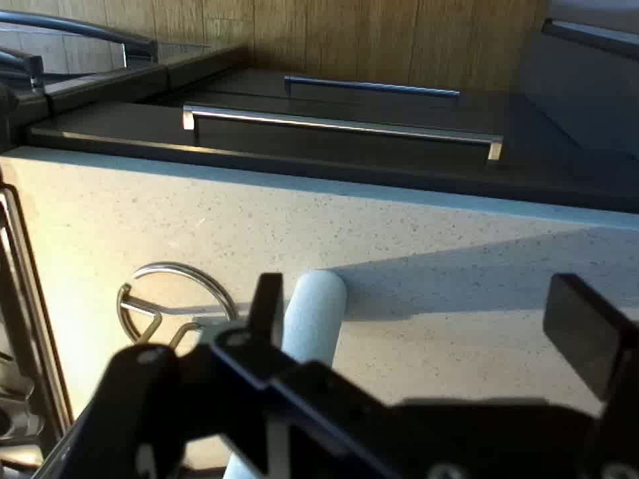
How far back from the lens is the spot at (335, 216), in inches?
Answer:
I'd say 18.2 inches.
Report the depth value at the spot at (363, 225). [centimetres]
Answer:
The spot at (363, 225) sits about 46.3 centimetres away.
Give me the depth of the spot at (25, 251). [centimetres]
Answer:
It's about 53.4 centimetres away.
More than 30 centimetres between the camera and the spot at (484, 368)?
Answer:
yes
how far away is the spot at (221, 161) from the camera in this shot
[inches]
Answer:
About 19.4 inches from the camera.
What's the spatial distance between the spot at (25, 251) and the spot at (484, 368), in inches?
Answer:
Approximately 20.1 inches.
